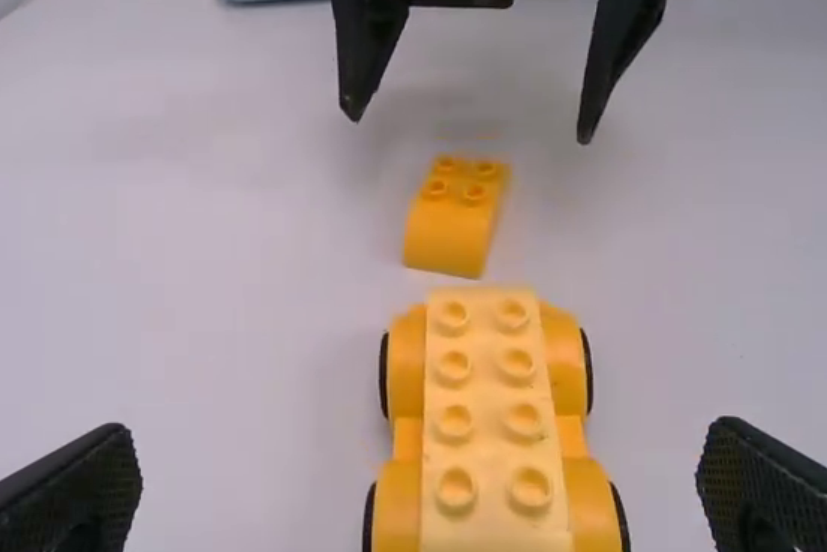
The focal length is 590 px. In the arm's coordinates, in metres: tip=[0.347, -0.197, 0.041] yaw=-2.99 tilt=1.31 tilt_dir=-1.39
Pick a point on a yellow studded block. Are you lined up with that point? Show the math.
Yellow studded block: pixel (456, 209)
Where the gripper would land if it went straight down: (447, 547)
Offset right in the image: about 0.007 m
Offset up in the image: about 0.127 m
Image right, in the arm's axes = (cos(yaw), sin(yaw)) = (cos(-2.99), sin(-2.99)) = (-0.989, -0.151)
Image up, in the arm's axes = (-sin(yaw), cos(yaw)) = (0.151, -0.989)
Move = offset right * image right + offset up * image up = 0.007 * (-0.989, -0.151) + 0.127 * (0.151, -0.989) = (0.012, -0.127) m
Target = tip + move = (0.347, -0.197) + (0.012, -0.127) = (0.359, -0.324) m
Distance to move = sqrt(0.012^2 + (-0.127)^2) = 0.128 m
Lined up (within 0.02 m)? 0.128 >= 0.02, so no
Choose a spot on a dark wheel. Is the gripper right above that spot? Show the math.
Dark wheel: pixel (369, 501)
Where the gripper would land if it went straight down: (447, 547)
Offset right in the image: about -0.020 m
Offset up in the image: about 0.018 m
Image right, in the arm's axes = (cos(yaw), sin(yaw)) = (cos(-2.99), sin(-2.99)) = (-0.989, -0.151)
Image up, in the arm's axes = (-sin(yaw), cos(yaw)) = (0.151, -0.989)
Move = offset right * image right + offset up * image up = -0.020 * (-0.989, -0.151) + 0.018 * (0.151, -0.989) = (0.022, -0.015) m
Target = tip + move = (0.347, -0.197) + (0.022, -0.015) = (0.369, -0.212) m
Distance to move = sqrt(0.022^2 + (-0.015)^2) = 0.027 m
Lined up (within 0.02 m)? 0.027 >= 0.02, so no
